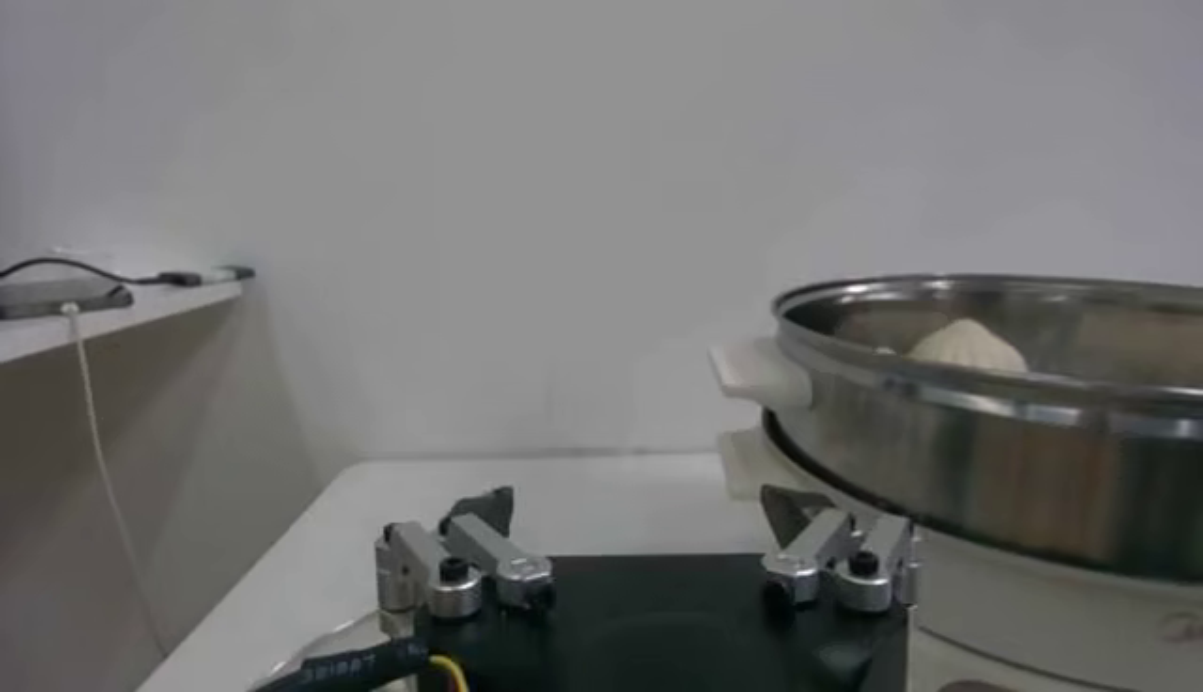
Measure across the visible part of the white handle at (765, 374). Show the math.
Real size ≈ 4.3 cm
Edge pixels: (718, 381), (801, 369)
Apparent size = √((801 − 718)² + (381 − 369)²) = 84 px
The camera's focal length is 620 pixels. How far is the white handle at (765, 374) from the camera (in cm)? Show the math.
Distance = focal length × real size / apparent size = 620 × 4.3 / 84 = 31.7 cm
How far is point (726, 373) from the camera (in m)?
0.34
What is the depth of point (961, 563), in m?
0.26
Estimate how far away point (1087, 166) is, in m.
0.61
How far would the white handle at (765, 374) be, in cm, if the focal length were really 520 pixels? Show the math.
Distance = focal length × real size / apparent size = 520 × 4.3 / 84 = 26.6 cm
